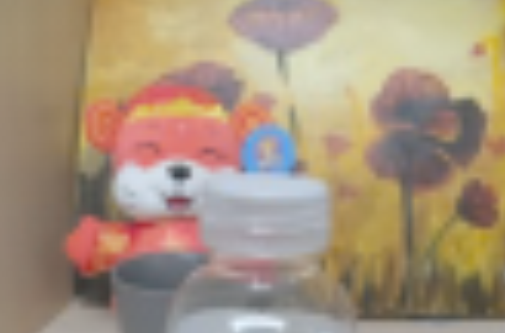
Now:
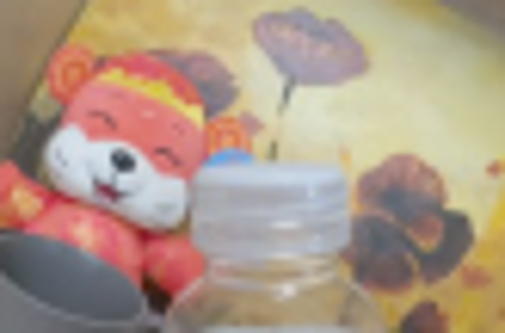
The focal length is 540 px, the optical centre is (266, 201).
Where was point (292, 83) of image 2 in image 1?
[282, 54]
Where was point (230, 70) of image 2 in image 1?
[229, 66]
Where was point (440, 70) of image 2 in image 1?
out of view
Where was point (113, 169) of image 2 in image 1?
[175, 182]
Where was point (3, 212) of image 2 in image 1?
[99, 257]
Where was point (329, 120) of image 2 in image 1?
[325, 70]
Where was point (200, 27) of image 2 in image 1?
[187, 43]
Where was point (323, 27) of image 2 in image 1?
out of view
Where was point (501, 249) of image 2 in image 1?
out of view
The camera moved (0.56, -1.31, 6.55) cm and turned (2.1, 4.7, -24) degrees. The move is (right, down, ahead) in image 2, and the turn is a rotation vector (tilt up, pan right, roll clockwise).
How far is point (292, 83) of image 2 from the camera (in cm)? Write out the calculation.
Match in image 1: (282, 54)
Lens distortion: small
Corrected for the turn = (282, 54) rotated by (-2.1, -4.7, 24) degrees = (293, 85)
Parallax in y = 85 - 83 = 2 px, too small to triangulate
Depth by eye ≈ 46.7 cm
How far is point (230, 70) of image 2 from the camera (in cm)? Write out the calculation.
Match in image 1: (229, 66)
Lens distortion: small
Corrected for the turn = (229, 66) rotated by (-2.1, -4.7, 24) degrees = (240, 73)
Parallax in x = 240 - 230 = 10 px
Pixels from centre = 240 - 266 = -26 px
Depth = (focal length · move right - pixels from centre · move ahead) / parallax = (540 · 0.56 - (-26) · 6.55) / 10 = (302.4 - (-170.3)) / 10 = 472.7 / 10 = 47.3 cm
